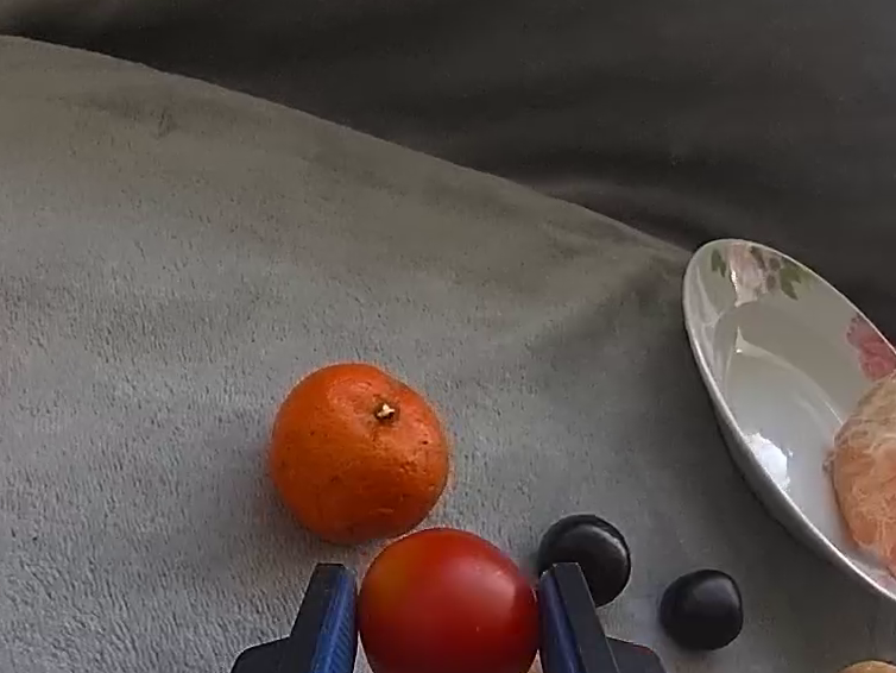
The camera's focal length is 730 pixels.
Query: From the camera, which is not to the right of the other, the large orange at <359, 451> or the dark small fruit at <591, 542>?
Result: The large orange.
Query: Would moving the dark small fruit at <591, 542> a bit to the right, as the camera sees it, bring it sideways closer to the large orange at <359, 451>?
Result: No.
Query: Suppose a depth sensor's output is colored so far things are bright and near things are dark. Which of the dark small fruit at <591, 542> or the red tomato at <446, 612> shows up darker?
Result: The red tomato.
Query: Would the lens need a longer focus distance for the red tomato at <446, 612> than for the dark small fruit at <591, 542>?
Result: No.
